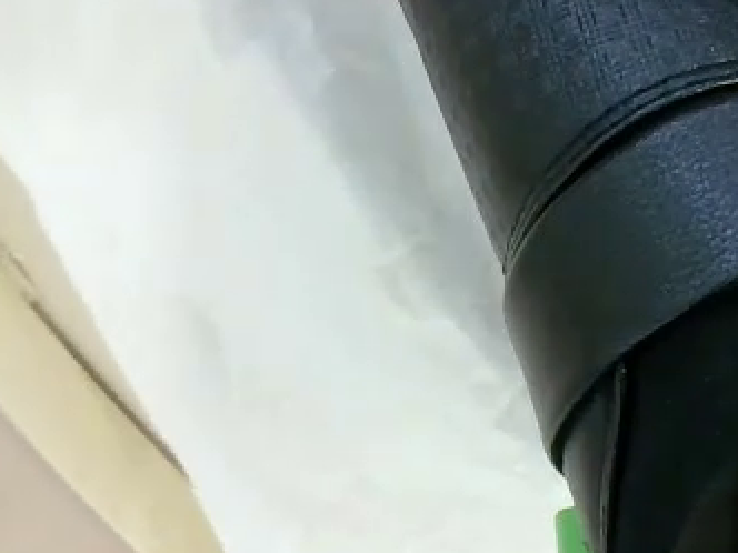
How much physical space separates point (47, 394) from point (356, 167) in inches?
8.07

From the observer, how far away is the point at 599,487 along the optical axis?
0.319 feet

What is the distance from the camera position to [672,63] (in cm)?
9.6

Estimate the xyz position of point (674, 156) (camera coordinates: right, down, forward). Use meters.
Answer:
(0.037, -0.015, 0.092)

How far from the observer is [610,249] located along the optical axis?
0.095 m

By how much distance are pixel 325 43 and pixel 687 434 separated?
14.4 centimetres

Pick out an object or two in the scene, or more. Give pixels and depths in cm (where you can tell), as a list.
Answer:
- white tissue paper [207, 243]
- shoe [652, 83]: 9.6 cm

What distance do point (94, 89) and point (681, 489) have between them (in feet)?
0.683

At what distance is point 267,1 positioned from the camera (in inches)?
7.70

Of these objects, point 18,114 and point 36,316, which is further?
point 36,316

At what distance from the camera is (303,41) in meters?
0.199

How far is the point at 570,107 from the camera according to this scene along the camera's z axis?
10.3 centimetres

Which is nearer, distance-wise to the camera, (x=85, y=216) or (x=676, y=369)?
(x=676, y=369)

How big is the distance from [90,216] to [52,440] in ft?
0.423

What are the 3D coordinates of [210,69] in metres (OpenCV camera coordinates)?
(-0.044, -0.057, 0.213)

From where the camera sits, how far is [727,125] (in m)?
0.090

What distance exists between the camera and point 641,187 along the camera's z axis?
3.68 inches

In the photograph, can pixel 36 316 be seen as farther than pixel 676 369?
Yes
